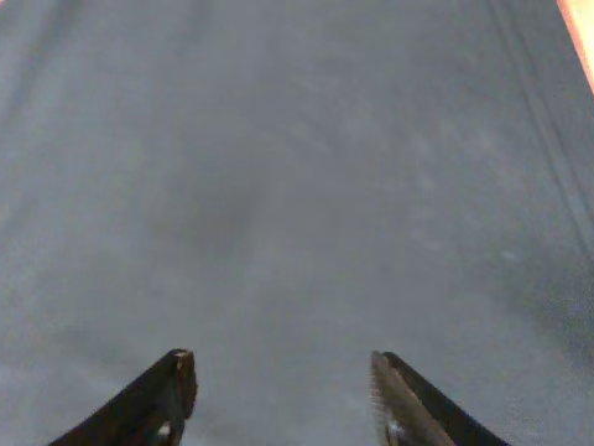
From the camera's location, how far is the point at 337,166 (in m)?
0.178

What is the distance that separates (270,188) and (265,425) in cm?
11.9

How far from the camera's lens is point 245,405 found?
0.205 meters

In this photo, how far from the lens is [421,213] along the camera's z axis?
0.167 metres

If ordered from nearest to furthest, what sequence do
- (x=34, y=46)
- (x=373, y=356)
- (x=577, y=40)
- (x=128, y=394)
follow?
(x=128, y=394), (x=577, y=40), (x=373, y=356), (x=34, y=46)

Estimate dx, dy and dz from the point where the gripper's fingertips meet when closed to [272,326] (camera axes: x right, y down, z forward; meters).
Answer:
(-0.008, 0.016, 0.101)

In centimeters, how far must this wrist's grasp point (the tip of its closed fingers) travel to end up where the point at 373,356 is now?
9.5

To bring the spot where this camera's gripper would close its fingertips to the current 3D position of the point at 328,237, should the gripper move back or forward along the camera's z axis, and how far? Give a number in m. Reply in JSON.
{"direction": "forward", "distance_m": 0.087}

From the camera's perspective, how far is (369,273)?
177mm

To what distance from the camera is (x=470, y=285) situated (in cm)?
16.2

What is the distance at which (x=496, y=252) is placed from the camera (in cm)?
15.8

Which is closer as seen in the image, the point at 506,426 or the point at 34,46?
the point at 506,426

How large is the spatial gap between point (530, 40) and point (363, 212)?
0.088m

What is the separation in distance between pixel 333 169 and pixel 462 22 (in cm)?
7.5

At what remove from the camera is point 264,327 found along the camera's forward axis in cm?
19.8

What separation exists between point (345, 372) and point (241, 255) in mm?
73

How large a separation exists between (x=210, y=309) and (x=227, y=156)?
79mm

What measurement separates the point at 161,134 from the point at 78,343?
0.473ft

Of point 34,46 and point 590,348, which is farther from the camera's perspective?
point 34,46

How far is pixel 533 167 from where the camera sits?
15.1 centimetres

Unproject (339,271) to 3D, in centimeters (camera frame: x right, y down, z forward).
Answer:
(1.9, 2.2, 18.1)

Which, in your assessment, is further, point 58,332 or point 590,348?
point 58,332

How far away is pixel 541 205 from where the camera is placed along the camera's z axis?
152mm

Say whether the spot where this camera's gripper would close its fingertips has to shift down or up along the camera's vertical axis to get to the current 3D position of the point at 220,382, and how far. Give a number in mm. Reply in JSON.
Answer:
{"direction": "down", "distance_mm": 49}

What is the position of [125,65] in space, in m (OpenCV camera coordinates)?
(-0.095, -0.087, 0.217)

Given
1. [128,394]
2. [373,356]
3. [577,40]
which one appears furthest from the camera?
[373,356]

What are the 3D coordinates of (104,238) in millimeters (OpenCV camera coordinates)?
(-113, 9, 232)
